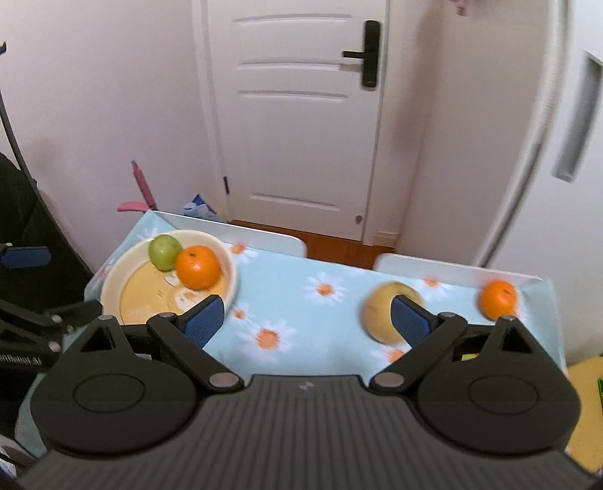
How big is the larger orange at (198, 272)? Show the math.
True size ≈ 5.7 cm
Edges: (192, 246), (202, 289)
Size in pixels = √((202 − 192)² + (289 − 246)²) = 44 px
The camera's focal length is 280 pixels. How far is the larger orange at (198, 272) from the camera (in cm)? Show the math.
Distance from the camera = focal length × true size / size in pixels = 280 × 5.7 / 44 = 36.3 cm
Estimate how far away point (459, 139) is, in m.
0.58
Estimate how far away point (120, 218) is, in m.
0.88
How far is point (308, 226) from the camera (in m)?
1.57
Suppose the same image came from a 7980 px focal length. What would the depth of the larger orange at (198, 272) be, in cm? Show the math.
Distance from the camera = focal length × true size / size in pixels = 7980 × 5.7 / 44 = 1033.8 cm
